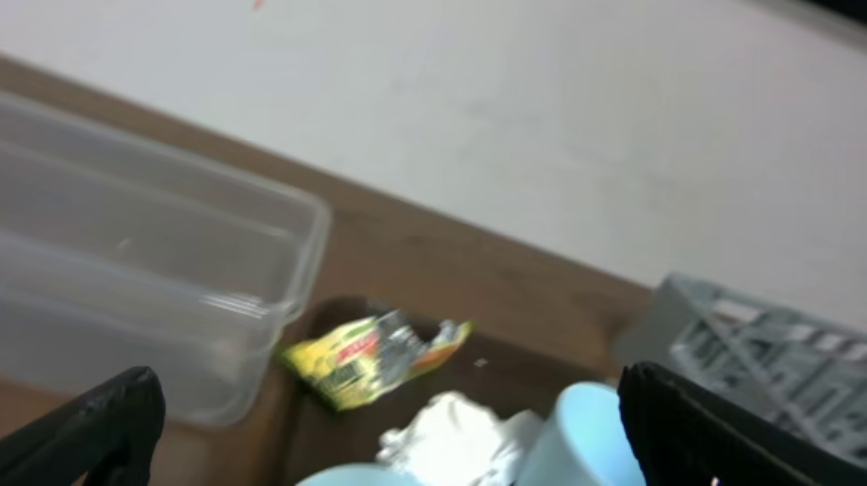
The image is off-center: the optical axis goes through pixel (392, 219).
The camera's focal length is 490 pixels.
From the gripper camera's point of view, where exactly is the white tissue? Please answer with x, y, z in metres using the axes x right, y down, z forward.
[0.039, 0.139, 0.291]
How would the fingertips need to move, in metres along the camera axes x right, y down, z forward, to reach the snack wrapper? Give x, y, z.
[-0.025, 0.063, 0.224]
